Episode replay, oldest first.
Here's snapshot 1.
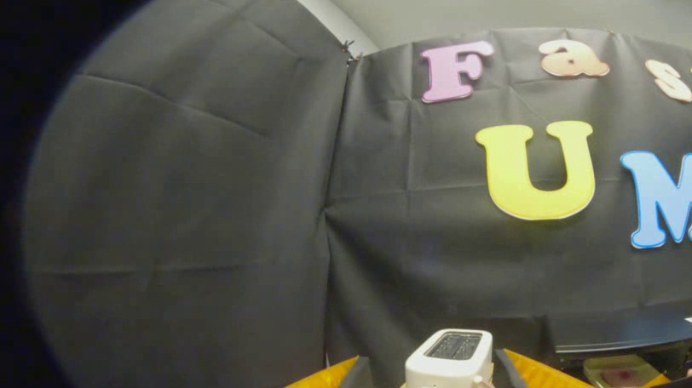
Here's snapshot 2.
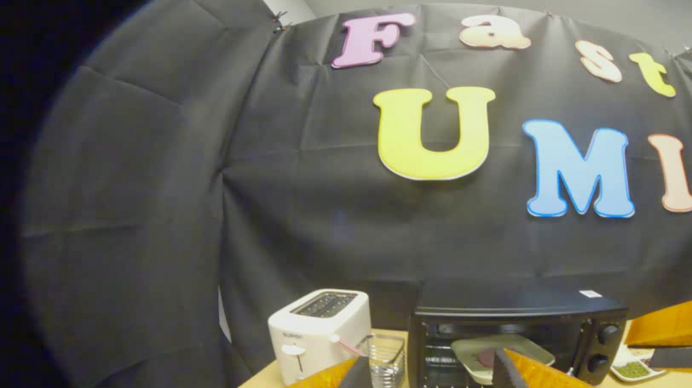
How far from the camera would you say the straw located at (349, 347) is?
Somewhere near 37 centimeters.

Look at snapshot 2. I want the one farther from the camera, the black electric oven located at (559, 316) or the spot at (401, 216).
The spot at (401, 216).

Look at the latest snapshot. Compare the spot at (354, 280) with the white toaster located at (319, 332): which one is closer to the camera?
The white toaster located at (319, 332) is in front.

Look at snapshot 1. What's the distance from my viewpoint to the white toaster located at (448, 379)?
Maybe 30 centimeters.

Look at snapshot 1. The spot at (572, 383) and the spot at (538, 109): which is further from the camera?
The spot at (538, 109) is farther.

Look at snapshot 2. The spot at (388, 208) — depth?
70 centimeters from the camera.

